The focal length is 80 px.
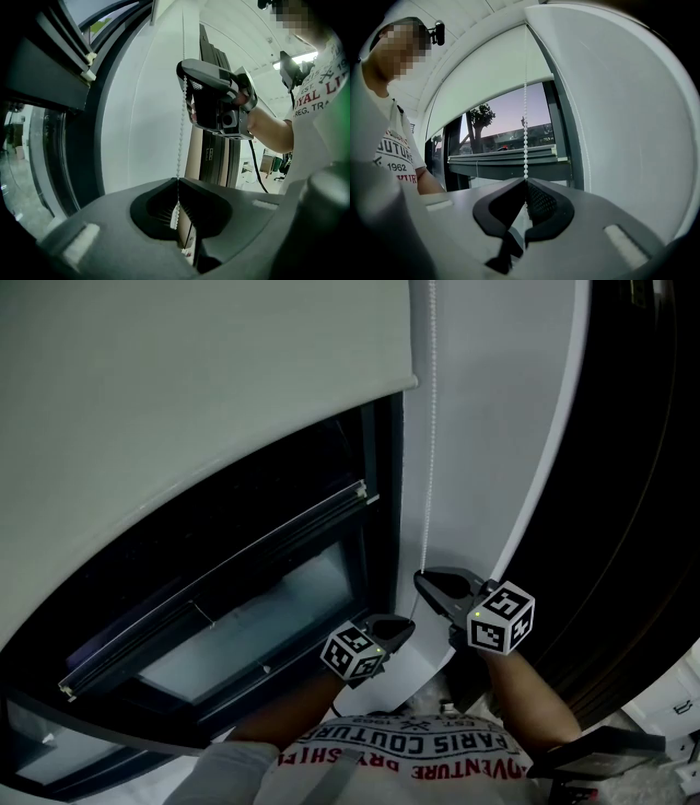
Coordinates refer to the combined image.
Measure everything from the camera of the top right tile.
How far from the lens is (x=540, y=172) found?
0.286 m

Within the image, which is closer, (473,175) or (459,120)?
(473,175)

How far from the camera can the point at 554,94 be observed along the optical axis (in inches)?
11.57

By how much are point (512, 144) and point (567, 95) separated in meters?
0.295

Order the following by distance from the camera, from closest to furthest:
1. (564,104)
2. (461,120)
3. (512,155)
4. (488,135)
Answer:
1. (564,104)
2. (512,155)
3. (488,135)
4. (461,120)

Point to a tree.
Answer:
[481,117]

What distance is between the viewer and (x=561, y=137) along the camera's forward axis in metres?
0.265

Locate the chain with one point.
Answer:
(525, 126)

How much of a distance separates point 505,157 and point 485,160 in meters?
0.117

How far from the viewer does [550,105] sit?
0.292 m

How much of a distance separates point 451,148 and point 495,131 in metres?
0.466

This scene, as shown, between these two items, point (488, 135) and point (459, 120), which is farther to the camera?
point (459, 120)

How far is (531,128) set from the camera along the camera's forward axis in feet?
1.136

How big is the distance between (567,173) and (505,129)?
0.332m

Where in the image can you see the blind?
[498, 71]

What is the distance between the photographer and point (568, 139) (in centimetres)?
24.5

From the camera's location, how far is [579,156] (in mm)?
219

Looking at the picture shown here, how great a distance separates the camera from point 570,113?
24.4 cm

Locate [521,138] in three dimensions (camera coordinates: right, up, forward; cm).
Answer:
(-2.5, 0.0, 36.3)

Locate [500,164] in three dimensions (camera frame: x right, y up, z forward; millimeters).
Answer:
(-112, -113, 338)
